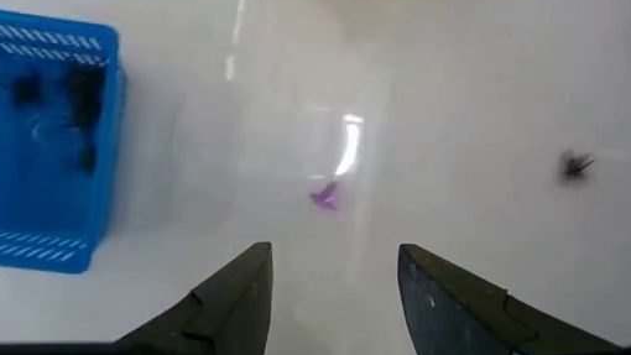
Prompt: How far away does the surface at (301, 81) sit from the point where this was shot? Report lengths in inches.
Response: Around 12.3 inches.

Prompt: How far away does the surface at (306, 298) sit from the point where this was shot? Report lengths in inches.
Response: Around 12.1 inches.

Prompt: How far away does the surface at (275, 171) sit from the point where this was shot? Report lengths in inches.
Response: Around 12.1 inches.

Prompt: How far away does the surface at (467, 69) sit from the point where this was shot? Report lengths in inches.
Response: Around 12.9 inches.

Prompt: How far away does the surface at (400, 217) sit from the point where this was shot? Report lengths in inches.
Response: Around 12.5 inches.

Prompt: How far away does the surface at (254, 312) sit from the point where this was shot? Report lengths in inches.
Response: Around 3.1 inches.

